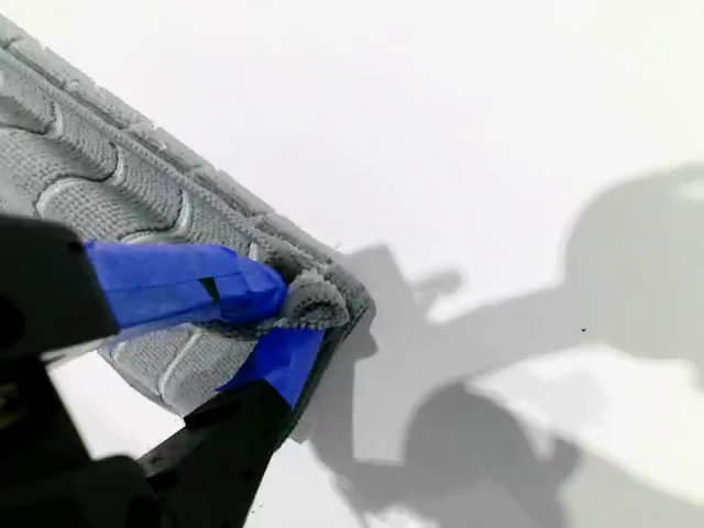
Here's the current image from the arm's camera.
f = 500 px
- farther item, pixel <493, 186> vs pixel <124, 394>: pixel <124, 394>
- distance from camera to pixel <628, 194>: 13.3 cm
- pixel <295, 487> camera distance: 20.1 cm
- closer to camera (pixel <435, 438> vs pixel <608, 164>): pixel <608, 164>
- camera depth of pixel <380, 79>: 14.4 cm
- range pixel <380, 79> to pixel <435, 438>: 12.0 cm
